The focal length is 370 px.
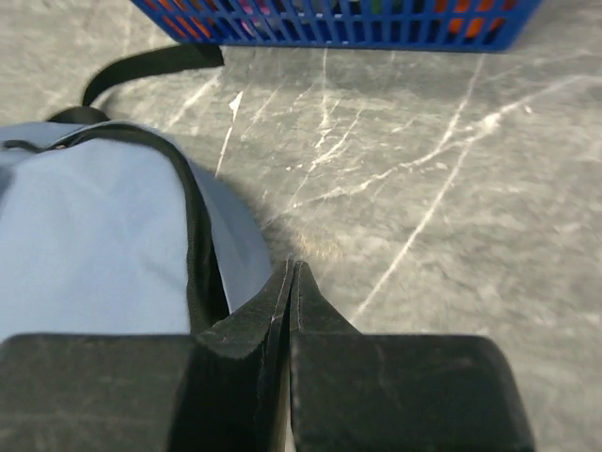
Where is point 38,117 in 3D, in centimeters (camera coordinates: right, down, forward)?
(-30.8, -12.1, 41.7)

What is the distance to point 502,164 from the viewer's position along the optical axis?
0.30 meters

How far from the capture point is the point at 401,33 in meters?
0.31

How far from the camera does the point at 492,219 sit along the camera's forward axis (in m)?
0.29

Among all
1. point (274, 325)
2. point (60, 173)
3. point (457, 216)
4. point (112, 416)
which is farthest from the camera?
point (457, 216)

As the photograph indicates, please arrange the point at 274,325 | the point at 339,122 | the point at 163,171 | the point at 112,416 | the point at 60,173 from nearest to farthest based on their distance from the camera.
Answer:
the point at 112,416
the point at 274,325
the point at 163,171
the point at 60,173
the point at 339,122

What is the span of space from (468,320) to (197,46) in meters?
0.36

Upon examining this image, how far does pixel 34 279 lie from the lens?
0.24 m

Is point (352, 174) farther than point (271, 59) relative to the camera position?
No

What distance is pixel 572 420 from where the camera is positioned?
0.825 ft

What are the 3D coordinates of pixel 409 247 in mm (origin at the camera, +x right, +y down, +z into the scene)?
(82, 19, 300)

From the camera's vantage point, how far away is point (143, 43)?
1.333ft

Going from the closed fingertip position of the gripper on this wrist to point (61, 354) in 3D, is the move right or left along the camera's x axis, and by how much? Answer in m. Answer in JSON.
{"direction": "left", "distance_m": 0.017}

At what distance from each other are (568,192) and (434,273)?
0.395 feet

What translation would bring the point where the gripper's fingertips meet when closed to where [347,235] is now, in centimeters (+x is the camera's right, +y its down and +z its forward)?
(3.8, -0.8, 16.3)

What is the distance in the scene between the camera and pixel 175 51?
384 mm

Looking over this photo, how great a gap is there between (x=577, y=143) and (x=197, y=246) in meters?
0.30

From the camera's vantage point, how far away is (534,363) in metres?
0.26

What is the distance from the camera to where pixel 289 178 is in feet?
1.10

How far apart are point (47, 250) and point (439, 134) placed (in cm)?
31.1

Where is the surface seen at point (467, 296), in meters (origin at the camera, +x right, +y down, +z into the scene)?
(0.122, 0.056, 0.282)

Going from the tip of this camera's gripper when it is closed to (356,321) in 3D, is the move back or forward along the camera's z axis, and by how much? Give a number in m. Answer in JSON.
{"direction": "forward", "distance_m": 0.147}

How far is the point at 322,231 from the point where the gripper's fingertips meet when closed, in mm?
170

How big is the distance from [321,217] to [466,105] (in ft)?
0.51

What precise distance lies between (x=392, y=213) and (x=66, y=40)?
431 mm

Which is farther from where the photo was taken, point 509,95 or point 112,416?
point 509,95

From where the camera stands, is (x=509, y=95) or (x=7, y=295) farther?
(x=509, y=95)
